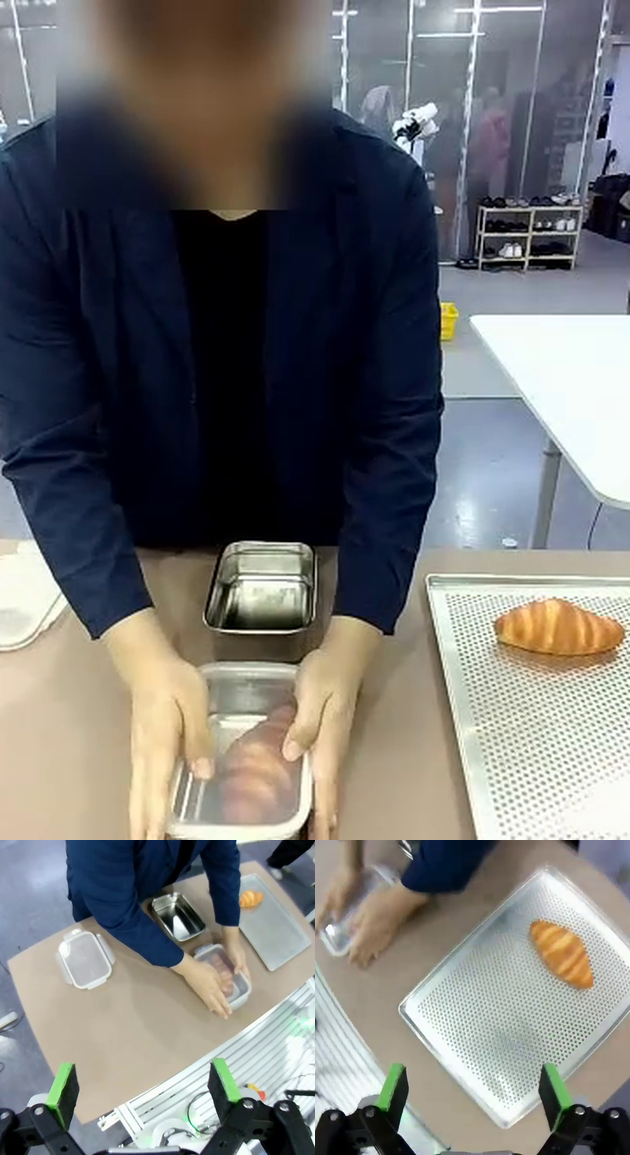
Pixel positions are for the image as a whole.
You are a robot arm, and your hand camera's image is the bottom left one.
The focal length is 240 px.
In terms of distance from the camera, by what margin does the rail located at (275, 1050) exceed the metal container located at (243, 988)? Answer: roughly 0.137 metres
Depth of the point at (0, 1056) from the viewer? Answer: roughly 1.441 metres
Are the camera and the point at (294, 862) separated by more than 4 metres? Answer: no
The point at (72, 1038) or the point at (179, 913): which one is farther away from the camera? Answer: the point at (179, 913)
